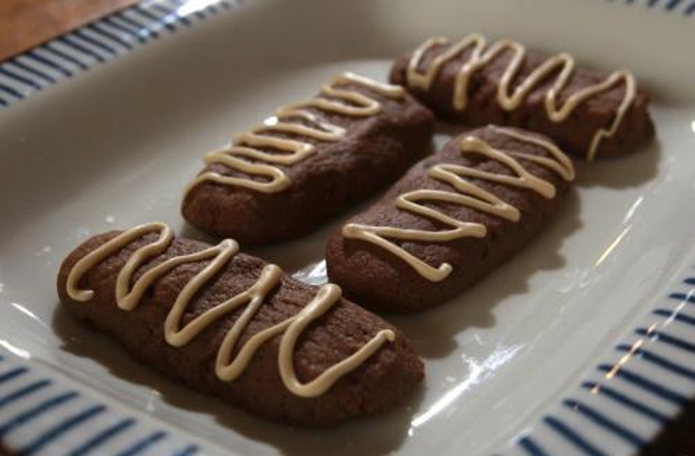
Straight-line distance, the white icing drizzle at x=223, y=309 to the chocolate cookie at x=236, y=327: 0.6cm.
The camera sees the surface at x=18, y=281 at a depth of 27.3cm.
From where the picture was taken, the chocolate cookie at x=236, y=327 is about 24.1cm away.
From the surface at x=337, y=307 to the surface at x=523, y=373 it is 3.8cm.
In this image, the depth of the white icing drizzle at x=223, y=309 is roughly 24.5cm.
